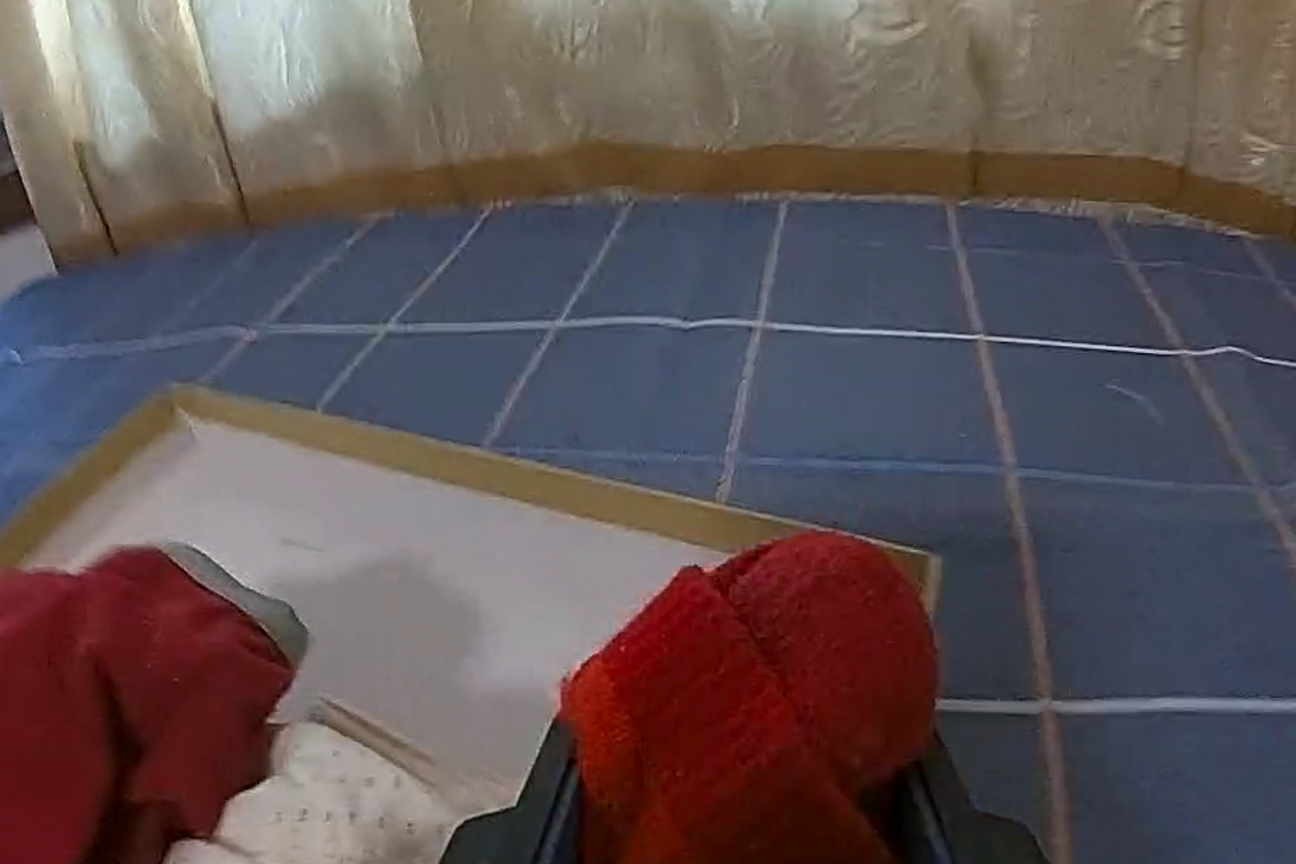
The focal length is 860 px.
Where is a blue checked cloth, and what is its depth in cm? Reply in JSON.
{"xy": [1286, 540], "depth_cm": 23.3}
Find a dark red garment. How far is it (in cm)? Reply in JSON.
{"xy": [71, 820], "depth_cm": 10.5}
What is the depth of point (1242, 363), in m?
0.312
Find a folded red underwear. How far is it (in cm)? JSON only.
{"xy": [749, 764], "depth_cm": 9.0}
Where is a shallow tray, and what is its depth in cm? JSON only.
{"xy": [390, 448], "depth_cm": 26.4}
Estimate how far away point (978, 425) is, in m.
0.287
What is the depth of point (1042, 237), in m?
0.405
